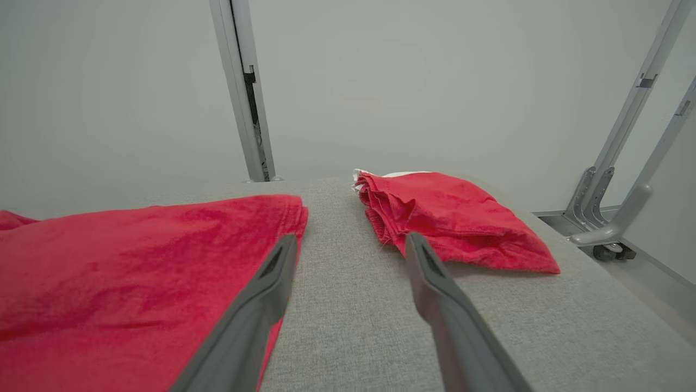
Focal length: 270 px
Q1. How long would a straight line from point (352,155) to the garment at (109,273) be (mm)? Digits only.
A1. 583

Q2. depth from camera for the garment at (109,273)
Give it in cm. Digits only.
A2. 19

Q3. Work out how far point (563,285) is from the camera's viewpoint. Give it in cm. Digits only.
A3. 23

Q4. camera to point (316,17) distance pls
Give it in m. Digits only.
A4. 0.55

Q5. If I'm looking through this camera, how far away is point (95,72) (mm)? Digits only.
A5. 539

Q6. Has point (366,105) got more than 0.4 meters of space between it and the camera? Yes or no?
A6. Yes

